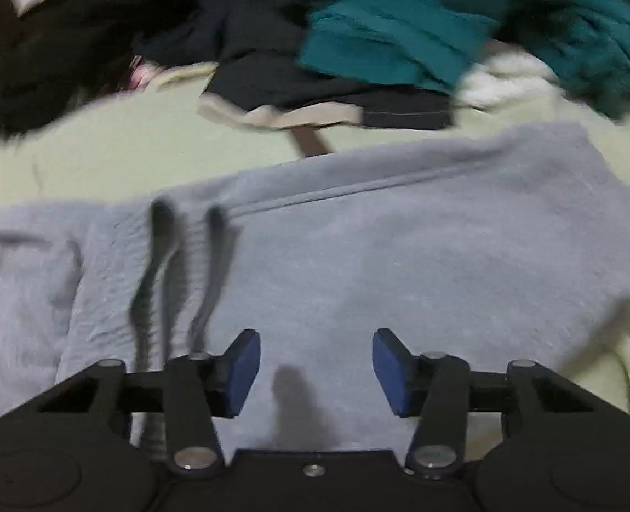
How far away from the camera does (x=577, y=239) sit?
20.5cm

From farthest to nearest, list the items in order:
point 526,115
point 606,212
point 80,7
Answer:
point 80,7, point 526,115, point 606,212

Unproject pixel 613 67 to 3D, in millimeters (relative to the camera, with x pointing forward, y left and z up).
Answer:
(288, -290, 180)

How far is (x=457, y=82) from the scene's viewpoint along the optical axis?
333 millimetres

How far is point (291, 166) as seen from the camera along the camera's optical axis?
10.45 inches

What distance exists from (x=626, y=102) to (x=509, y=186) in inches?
10.00

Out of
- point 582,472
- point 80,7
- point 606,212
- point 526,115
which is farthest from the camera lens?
point 80,7

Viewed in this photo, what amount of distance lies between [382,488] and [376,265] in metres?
0.18

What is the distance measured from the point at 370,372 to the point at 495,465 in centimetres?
14.1

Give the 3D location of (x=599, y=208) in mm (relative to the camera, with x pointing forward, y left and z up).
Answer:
(206, -175, 28)

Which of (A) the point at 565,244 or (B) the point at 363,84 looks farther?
(B) the point at 363,84

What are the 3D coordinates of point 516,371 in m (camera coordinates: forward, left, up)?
(0.085, -0.047, -0.027)

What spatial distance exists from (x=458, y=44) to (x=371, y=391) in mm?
320

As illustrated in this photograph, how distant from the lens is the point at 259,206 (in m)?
0.27

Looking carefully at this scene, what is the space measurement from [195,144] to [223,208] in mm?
140

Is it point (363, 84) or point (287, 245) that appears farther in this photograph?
point (363, 84)

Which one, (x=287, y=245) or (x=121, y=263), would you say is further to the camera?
(x=287, y=245)

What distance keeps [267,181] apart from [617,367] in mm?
245

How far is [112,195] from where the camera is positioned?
338mm

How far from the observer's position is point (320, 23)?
363 mm

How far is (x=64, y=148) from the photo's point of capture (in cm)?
42.8

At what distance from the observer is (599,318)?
17.0 cm

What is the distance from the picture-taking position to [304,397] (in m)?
0.19
